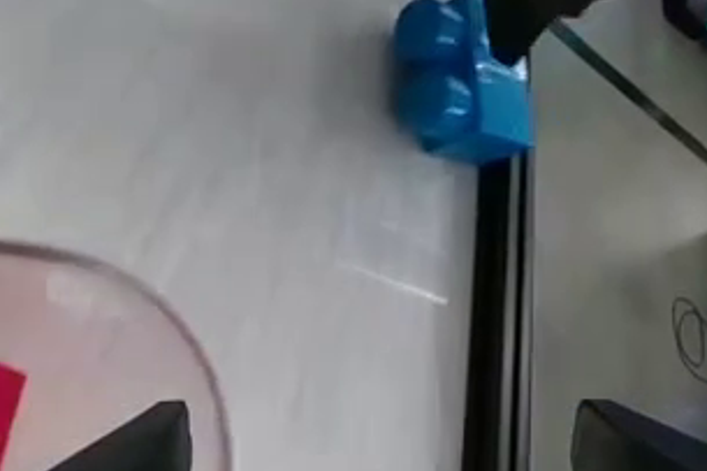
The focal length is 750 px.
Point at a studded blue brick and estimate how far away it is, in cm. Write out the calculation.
Position in the image: (457, 87)
Edge pixels: (391, 81), (526, 76)
Span in pixels = sqrt((526 - 391)^2 + (81 - 76)^2) = 135 px
Physical span ≈ 6.0 cm
Distance = focal length * physical span / span in pixels = 750 * 6.0 / 135 = 33.3 cm
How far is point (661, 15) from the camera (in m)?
2.711
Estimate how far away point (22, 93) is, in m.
0.220
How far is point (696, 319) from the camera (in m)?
2.536
